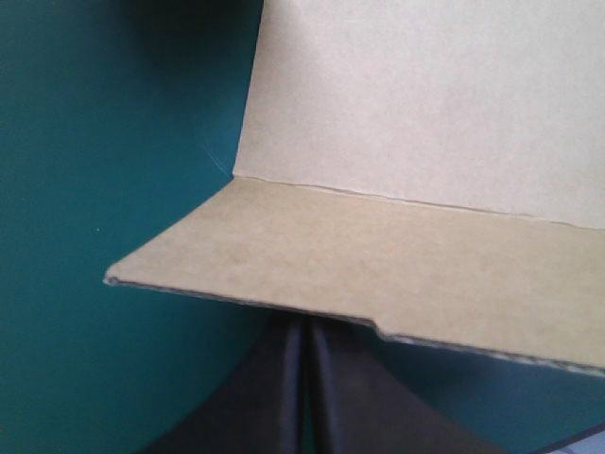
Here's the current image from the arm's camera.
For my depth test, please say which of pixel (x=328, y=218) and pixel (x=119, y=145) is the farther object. pixel (x=119, y=145)
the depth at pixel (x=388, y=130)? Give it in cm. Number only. 18.7
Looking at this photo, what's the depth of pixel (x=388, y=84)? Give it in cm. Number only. 18.8
